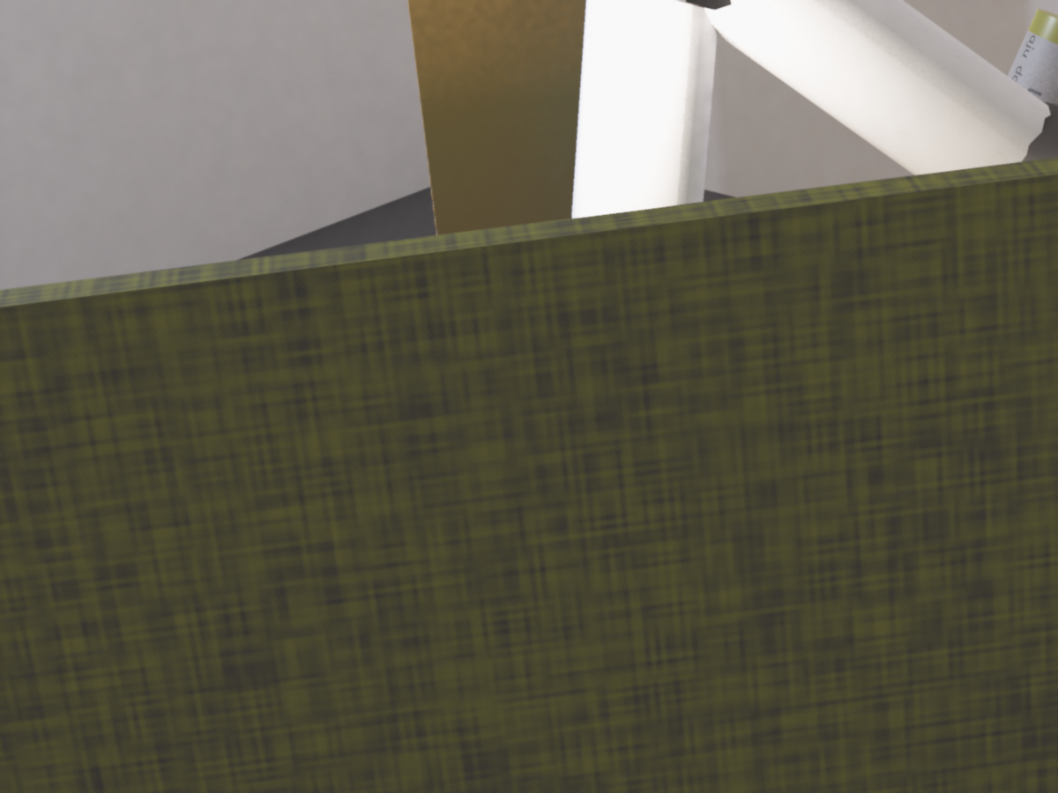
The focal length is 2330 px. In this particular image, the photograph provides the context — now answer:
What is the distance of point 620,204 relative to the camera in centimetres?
133.2

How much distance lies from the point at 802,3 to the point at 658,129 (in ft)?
0.350

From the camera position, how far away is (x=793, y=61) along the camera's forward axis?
1311 millimetres

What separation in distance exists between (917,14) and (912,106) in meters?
0.057

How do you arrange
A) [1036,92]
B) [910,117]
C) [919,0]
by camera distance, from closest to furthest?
[910,117]
[1036,92]
[919,0]

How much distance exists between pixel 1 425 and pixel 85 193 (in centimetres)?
347.8

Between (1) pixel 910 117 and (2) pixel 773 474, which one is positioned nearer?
(2) pixel 773 474

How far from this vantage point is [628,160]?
132.5 centimetres

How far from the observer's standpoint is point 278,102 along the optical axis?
15.066 ft

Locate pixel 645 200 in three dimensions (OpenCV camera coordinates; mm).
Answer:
(67, -112, 1330)

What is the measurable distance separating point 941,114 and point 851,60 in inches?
2.34

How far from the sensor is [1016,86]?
1.332 meters

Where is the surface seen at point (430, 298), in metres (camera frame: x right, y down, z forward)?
(-0.040, -0.040, 0.940)

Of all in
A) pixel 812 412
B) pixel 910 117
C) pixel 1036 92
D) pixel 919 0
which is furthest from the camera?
pixel 919 0

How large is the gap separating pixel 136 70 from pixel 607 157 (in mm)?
3159

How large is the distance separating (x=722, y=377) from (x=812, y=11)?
397 millimetres

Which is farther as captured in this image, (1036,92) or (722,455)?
(1036,92)

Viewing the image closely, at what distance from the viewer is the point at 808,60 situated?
1.307 meters

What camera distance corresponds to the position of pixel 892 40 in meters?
1.303

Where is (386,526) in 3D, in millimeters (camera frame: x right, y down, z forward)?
(-60, 55, 979)

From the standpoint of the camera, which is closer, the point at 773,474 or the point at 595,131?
the point at 773,474

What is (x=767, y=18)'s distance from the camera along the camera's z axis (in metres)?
1.299

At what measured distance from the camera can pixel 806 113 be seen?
4.431 meters
